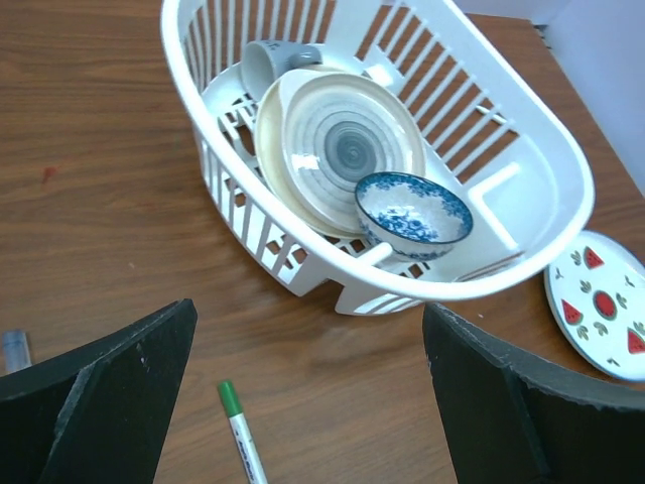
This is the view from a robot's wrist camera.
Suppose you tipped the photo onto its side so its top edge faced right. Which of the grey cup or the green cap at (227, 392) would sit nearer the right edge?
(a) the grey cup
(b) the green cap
(a) the grey cup

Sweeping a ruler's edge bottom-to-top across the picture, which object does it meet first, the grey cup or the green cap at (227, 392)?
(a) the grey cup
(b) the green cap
(b) the green cap

